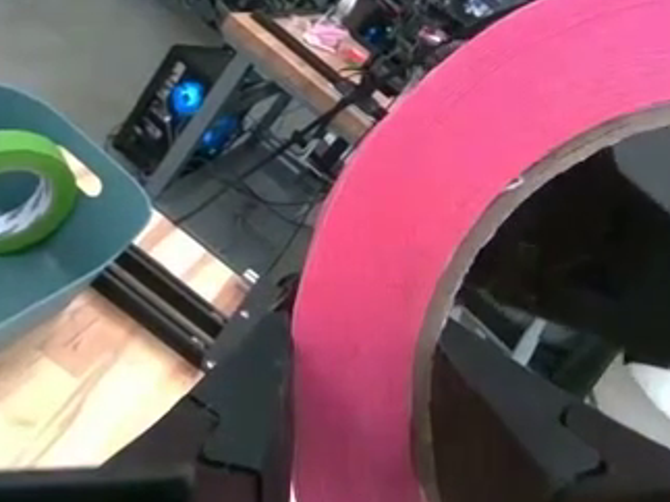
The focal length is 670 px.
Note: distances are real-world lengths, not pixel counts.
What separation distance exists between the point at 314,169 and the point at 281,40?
4.108 ft

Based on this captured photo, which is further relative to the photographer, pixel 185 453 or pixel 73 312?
pixel 73 312

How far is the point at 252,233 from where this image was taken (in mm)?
2403

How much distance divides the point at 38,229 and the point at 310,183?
245.5 cm

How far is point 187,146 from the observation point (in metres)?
1.931

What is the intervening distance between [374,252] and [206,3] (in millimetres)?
4253

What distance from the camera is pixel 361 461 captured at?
9.8cm

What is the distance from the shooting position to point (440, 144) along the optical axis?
9.3cm

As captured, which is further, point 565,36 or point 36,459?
point 36,459

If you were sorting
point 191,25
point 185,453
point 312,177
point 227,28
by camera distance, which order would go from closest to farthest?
point 185,453, point 227,28, point 312,177, point 191,25

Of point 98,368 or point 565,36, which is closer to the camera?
point 565,36

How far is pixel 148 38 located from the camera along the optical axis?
11.455ft

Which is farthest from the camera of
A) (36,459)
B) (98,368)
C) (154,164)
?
(154,164)

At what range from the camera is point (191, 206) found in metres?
2.266

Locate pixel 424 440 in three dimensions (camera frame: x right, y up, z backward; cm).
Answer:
(1.3, -2.7, -9.8)

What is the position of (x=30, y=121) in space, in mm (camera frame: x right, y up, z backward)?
(-266, 113, -571)

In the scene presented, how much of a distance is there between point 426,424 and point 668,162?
8.9 centimetres

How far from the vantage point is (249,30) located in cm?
176.3

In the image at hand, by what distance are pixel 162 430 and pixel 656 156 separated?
0.125m

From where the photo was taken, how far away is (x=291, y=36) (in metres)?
1.908

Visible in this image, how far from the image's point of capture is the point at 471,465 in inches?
3.36

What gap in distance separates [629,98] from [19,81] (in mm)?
2674

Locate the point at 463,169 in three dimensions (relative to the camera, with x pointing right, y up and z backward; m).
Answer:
(0.018, 0.011, -0.093)
